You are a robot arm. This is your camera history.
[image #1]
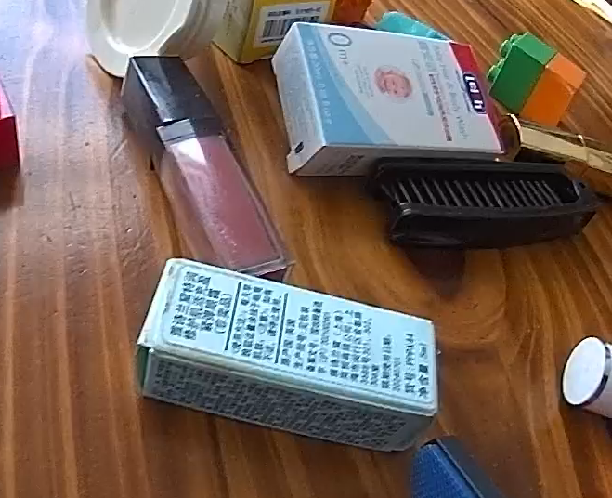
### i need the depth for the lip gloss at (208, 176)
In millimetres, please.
That's 149 mm.

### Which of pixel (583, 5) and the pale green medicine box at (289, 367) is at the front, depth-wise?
The nearer one is the pale green medicine box at (289, 367).

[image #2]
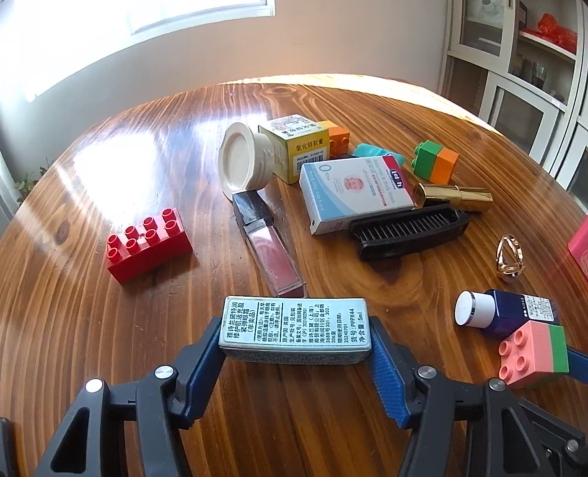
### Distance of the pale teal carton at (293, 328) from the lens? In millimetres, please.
I'd estimate 100 mm.

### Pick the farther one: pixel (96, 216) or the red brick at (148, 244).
Pixel (96, 216), I'd say.

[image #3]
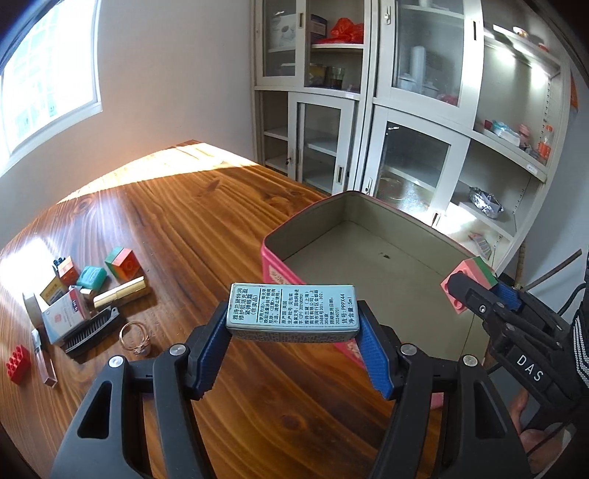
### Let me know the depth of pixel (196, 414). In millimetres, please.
144 mm or so.

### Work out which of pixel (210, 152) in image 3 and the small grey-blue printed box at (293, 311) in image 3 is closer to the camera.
The small grey-blue printed box at (293, 311) in image 3 is closer.

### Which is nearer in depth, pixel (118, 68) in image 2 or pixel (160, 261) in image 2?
Looks like pixel (160, 261) in image 2.

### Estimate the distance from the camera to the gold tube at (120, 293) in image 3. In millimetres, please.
208 mm from the camera.

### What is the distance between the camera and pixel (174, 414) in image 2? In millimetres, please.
Somewhere near 58 mm.

